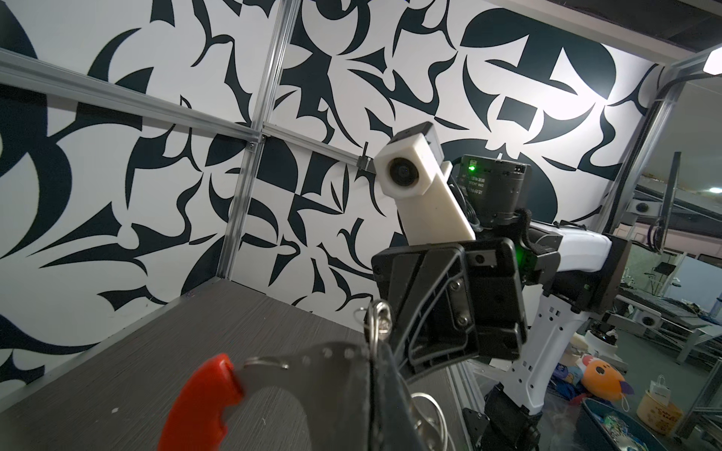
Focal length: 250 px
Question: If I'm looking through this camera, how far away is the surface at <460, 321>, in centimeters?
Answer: The surface at <460, 321> sits about 15.9 cm away.

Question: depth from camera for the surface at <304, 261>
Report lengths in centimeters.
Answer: Looks like 80.4 cm.

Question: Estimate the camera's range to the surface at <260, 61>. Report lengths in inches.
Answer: The surface at <260, 61> sits about 26.7 in away.

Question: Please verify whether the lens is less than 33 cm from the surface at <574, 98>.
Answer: nope

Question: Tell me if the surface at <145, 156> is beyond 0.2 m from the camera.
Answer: yep

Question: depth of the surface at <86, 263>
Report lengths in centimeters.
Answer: 41.6 cm from the camera.

